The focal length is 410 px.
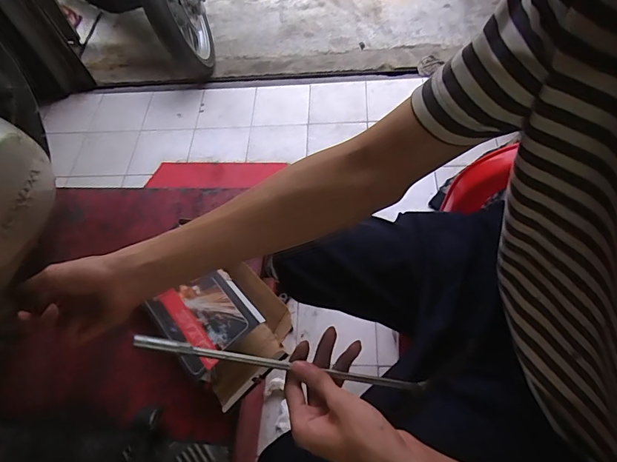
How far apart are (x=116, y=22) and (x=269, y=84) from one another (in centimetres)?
97.0

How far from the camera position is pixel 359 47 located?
175.6 cm

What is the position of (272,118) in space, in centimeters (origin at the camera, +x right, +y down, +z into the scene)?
(-12.7, -39.7, 146.1)

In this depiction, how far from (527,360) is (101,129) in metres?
1.57

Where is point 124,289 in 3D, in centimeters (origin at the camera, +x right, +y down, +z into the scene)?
(-17.6, 5.6, 39.4)

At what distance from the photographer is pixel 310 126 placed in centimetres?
143.7

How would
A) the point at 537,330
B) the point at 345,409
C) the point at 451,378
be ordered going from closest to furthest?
the point at 345,409 → the point at 537,330 → the point at 451,378

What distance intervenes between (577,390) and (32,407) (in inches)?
26.37

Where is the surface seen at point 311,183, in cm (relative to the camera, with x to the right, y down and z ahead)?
(0.3, -4.2, 36.0)

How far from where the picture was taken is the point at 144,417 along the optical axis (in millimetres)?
498

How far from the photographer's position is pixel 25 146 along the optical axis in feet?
1.36

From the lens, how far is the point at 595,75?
24.6 cm

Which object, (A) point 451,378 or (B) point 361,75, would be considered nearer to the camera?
(A) point 451,378

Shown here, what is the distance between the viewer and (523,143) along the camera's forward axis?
304mm

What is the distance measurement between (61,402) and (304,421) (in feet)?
1.34

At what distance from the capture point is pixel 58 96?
159.7cm

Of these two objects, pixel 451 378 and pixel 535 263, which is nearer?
pixel 535 263

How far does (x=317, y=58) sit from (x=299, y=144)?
545 millimetres

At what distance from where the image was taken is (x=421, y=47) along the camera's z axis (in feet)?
5.63

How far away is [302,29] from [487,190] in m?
1.52

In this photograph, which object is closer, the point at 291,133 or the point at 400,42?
the point at 291,133

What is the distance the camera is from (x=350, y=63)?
168.5 cm

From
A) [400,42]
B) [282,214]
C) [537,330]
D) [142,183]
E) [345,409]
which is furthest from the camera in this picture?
[400,42]
